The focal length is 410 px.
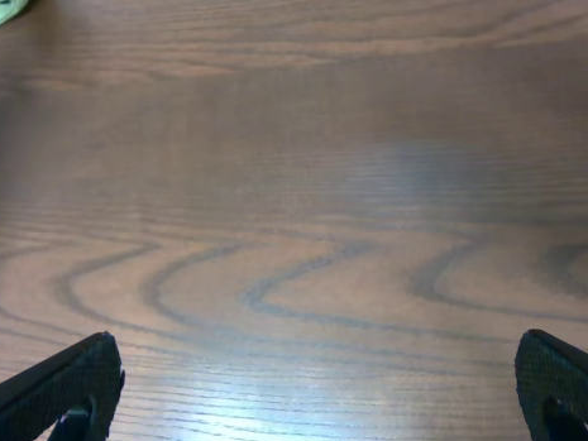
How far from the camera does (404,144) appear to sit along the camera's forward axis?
1.141 ft

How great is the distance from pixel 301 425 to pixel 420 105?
0.916ft

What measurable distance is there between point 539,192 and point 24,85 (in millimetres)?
550

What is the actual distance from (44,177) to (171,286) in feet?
0.650

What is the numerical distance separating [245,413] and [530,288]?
0.235 m

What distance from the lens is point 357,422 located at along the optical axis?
0.299m

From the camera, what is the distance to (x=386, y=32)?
0.383 m

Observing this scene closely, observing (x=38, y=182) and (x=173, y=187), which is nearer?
(x=173, y=187)

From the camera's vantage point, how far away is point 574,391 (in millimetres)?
70

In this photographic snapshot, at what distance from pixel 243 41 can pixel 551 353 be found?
1.367ft

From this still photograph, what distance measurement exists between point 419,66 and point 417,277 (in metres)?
0.191

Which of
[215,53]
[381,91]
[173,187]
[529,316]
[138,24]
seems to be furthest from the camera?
[138,24]

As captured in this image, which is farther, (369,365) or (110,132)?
(110,132)

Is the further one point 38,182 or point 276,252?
point 38,182

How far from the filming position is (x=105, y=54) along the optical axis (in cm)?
46.6

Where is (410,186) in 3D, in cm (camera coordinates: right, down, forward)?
(9.7, -2.8, 33.6)

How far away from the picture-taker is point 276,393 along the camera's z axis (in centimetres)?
31.9

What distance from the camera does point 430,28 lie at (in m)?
0.372

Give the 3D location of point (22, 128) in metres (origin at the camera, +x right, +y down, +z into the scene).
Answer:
(-0.303, -0.103, 0.467)

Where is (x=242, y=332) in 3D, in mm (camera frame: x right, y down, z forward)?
(-42, 92, 339)

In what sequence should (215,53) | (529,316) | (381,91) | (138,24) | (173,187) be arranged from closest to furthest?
(529,316) → (381,91) → (173,187) → (215,53) → (138,24)

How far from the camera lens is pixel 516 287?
295mm

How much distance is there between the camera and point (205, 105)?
16.22 inches
